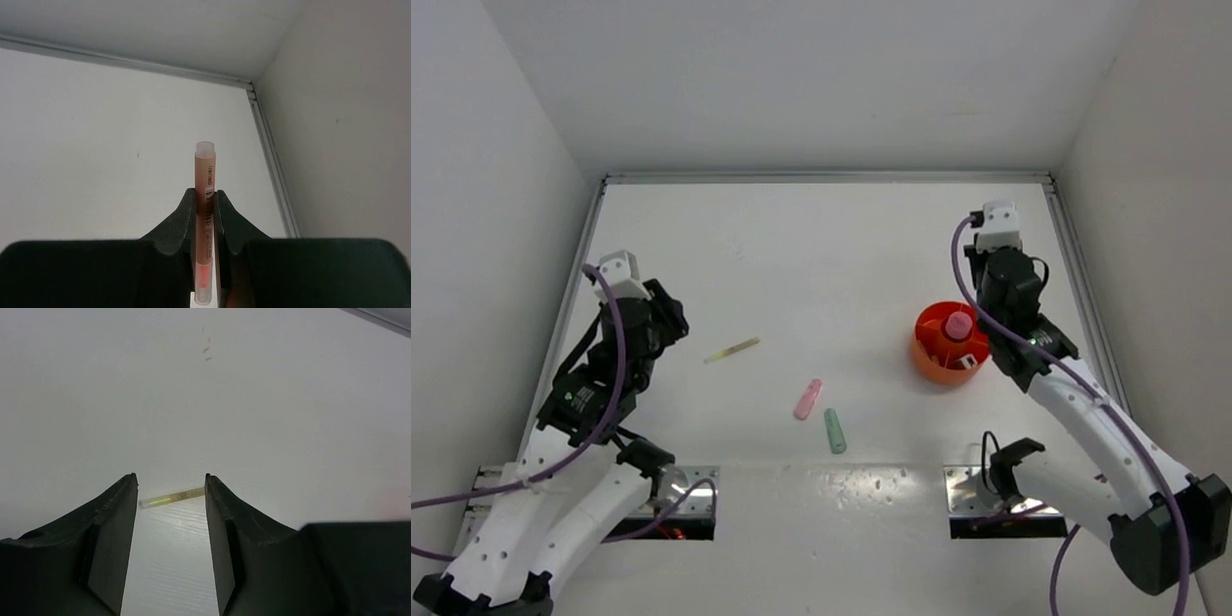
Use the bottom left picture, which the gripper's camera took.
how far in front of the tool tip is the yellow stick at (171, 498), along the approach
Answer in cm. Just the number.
10.9
